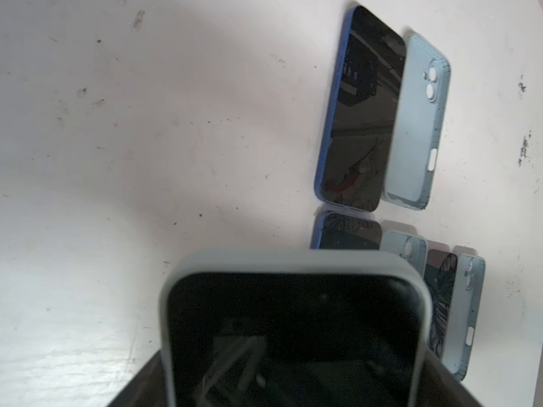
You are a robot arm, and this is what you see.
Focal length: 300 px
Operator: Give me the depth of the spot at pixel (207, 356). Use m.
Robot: 0.084 meters.
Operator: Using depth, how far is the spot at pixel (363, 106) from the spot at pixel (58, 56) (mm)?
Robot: 198 millimeters.
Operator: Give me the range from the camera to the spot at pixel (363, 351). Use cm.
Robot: 8.2 centimeters.
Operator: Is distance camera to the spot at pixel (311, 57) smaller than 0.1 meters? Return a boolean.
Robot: False
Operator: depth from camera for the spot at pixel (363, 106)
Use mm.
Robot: 237 millimeters.
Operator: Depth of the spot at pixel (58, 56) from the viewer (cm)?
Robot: 14.0 centimeters.
